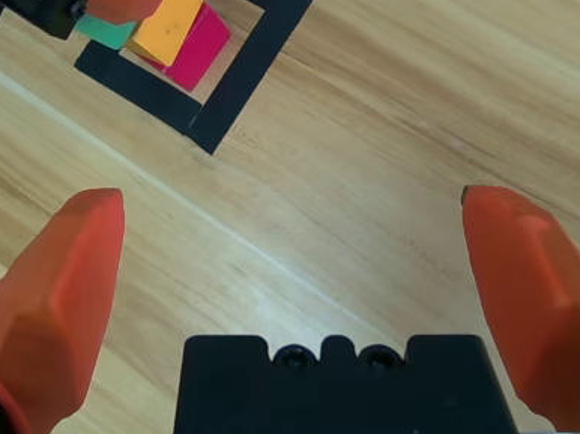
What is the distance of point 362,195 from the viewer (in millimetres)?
303

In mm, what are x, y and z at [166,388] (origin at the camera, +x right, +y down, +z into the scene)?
(-66, 90, 316)

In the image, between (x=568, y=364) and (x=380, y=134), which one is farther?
(x=380, y=134)

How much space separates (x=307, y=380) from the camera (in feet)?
0.267

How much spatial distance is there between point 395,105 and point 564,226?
100mm

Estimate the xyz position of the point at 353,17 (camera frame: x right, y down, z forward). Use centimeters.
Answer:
(3.4, -10.6, 30.7)

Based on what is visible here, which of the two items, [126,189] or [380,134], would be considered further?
[126,189]

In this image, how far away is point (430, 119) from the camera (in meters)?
0.298

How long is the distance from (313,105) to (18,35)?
186mm

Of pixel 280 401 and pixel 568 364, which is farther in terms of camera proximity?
pixel 568 364

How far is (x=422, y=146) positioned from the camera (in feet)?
0.980

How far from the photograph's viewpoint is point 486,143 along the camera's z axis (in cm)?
29.4

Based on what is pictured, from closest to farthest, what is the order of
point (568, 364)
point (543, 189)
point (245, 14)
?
point (568, 364), point (543, 189), point (245, 14)

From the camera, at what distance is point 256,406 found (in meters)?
0.078

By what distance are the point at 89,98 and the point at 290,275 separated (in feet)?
0.505

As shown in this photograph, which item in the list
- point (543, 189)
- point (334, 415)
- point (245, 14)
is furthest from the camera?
point (245, 14)

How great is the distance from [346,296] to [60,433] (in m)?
0.174

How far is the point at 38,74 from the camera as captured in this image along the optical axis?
33.8cm

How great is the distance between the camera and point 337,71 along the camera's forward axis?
0.308 m

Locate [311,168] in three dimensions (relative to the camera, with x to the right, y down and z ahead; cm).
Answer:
(1.1, -2.5, 30.8)

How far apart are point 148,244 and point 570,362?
0.250m

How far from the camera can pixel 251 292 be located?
1.018ft
